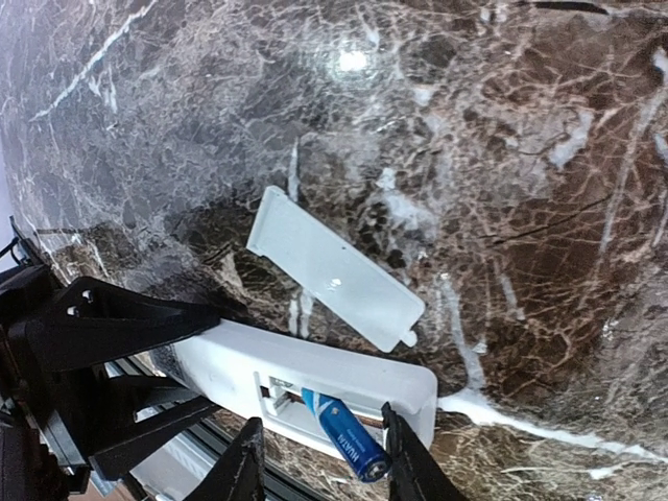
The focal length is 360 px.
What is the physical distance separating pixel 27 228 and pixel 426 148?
54.1 cm

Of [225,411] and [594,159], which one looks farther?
[225,411]

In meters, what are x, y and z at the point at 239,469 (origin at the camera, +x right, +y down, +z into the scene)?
(-0.018, 0.047, 0.066)

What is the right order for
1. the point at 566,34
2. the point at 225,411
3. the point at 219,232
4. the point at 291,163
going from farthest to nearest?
the point at 225,411 → the point at 219,232 → the point at 291,163 → the point at 566,34

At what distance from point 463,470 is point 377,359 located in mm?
61

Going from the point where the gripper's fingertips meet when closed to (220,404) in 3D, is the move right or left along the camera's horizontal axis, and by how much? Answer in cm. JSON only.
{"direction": "left", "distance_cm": 4.6}

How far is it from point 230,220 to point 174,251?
0.05 m

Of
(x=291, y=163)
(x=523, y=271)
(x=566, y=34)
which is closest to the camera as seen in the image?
(x=566, y=34)

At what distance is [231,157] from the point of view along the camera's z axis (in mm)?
122

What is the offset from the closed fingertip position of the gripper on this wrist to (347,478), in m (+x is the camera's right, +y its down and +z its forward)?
(0.011, 0.060, 0.059)

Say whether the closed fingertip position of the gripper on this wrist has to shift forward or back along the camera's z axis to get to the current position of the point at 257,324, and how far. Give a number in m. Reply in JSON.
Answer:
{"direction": "forward", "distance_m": 0.051}

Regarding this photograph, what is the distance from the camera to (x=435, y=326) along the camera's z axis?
0.329 ft

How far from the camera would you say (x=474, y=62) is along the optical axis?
2.79 inches

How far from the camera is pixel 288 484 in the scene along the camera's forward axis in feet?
0.62

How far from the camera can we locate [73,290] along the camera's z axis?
135mm

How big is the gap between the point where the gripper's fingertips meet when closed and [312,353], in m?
0.03

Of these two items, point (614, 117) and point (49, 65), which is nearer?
point (614, 117)

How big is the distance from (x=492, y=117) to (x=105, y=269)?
0.26m

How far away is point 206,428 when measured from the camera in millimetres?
225

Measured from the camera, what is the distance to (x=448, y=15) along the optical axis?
0.07 meters

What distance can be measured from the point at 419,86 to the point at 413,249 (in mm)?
44

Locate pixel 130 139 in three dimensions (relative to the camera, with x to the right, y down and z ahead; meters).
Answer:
(-0.097, -0.056, 0.156)

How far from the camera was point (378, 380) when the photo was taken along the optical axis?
100 millimetres

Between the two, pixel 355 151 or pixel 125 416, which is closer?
pixel 355 151

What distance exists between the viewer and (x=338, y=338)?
12.3 cm

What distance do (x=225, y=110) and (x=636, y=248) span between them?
13.1 cm

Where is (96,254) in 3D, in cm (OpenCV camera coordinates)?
(-17.0, 0.2, 23.0)
